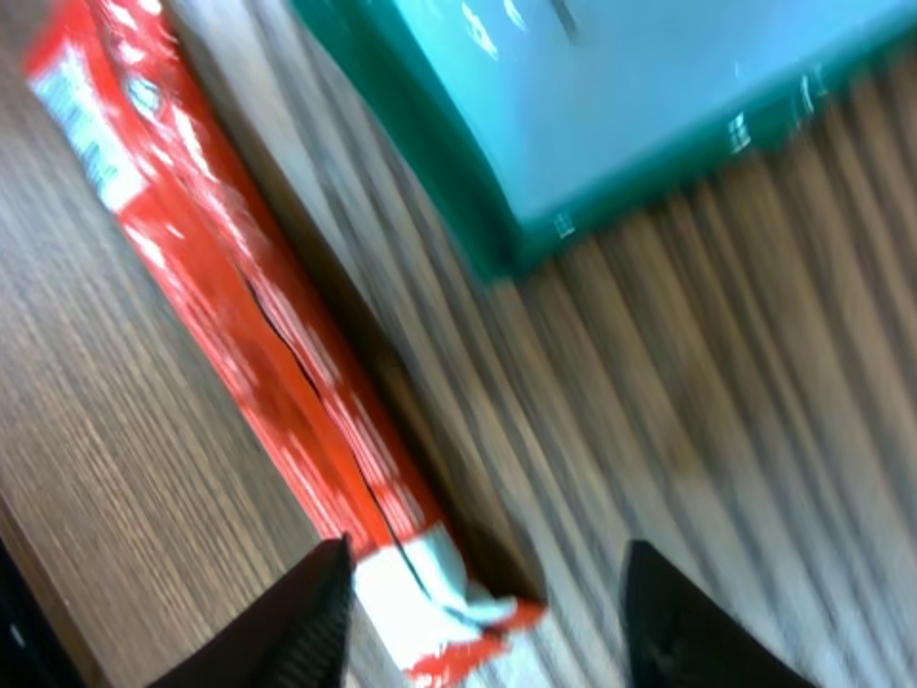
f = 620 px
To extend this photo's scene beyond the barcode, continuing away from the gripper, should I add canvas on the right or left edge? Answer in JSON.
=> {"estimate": "left"}
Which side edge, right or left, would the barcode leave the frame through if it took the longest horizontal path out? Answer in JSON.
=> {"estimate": "right"}
